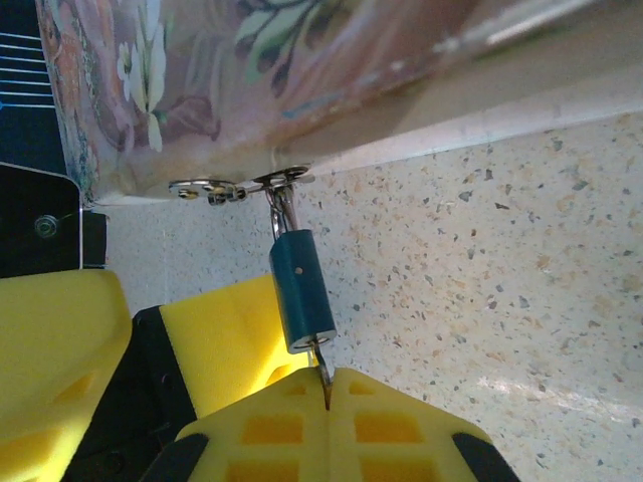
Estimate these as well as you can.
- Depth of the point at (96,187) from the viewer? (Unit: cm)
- 13.3 cm.
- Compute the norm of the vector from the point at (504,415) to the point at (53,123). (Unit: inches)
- 30.3 in.
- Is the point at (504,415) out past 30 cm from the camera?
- No.
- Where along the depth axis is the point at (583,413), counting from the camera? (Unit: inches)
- 4.2 in.
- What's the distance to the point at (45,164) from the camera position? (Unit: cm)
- 63.6 cm.
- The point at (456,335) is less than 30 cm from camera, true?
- Yes.
